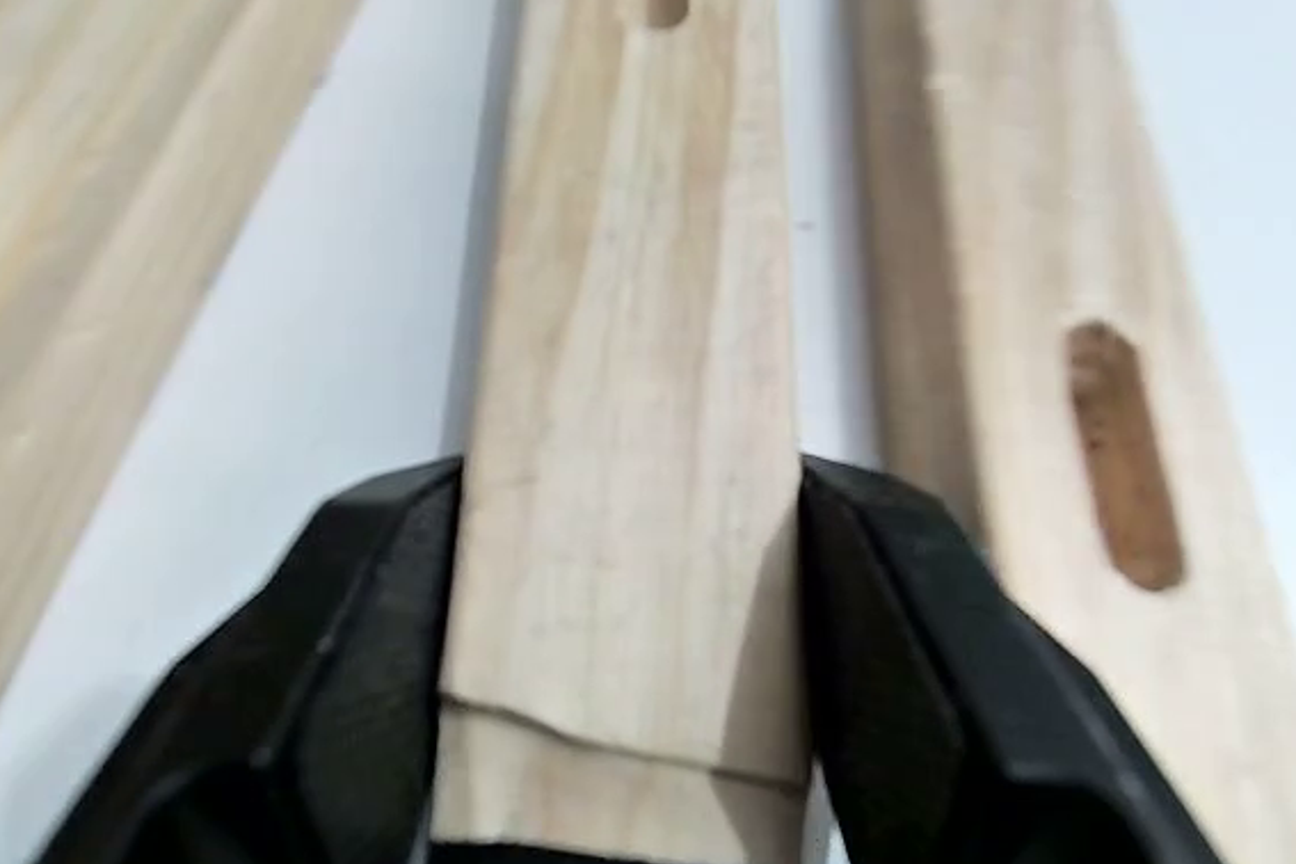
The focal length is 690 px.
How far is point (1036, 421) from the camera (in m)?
0.097
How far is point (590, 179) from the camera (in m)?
0.105
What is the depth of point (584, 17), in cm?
11.7
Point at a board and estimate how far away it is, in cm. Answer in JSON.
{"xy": [1050, 394], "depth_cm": 9.9}
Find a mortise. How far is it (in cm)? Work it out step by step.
Location: (1132, 508)
Endpoints: (1091, 322), (1153, 591)
Span in the image = √((1153 - 1091)² + (591 - 322)²) = 276 px
Physical span ≈ 4.0 cm
Depth = focal length · physical span / span in the image = 690 · 4.0 / 276 = 10.0 cm
